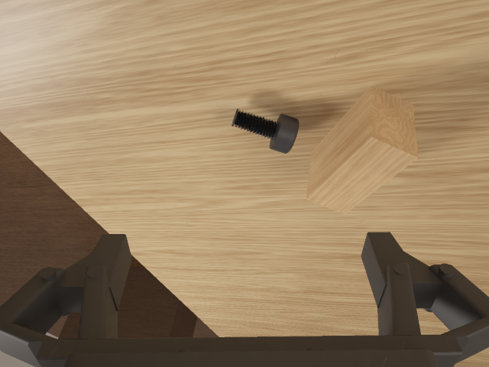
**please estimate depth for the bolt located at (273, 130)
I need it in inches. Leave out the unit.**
9.7

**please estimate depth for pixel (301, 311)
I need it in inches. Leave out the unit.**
20.6

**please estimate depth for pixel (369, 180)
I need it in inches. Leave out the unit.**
9.0

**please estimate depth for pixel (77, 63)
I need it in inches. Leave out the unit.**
9.8

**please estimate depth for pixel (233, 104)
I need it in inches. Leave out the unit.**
10.0

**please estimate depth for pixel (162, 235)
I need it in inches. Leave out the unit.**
16.5

